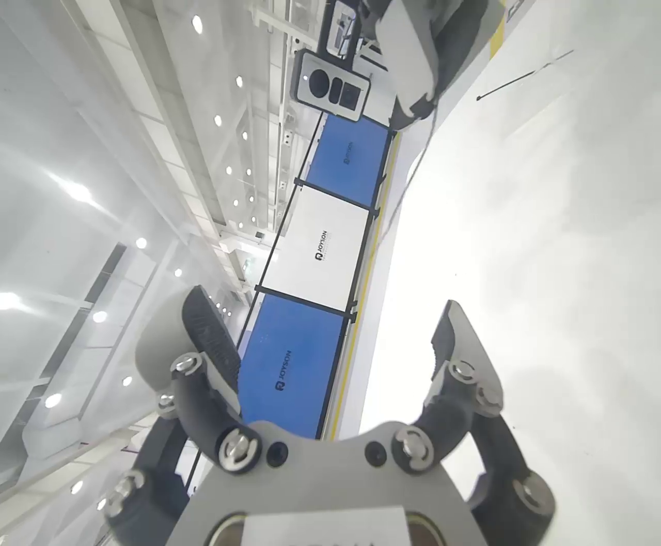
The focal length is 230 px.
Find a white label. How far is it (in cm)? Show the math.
Pixel: (368, 526)
Edge pixels: (244, 526), (407, 526)
Span in the image = 407 - 244 = 163 px
Real span ~ 3.3 cm
Depth = focal length * real span / span in the image = 230 * 3.3 / 163 = 4.7 cm
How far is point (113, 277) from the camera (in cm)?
366.1
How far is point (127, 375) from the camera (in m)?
4.426
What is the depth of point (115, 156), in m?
3.193
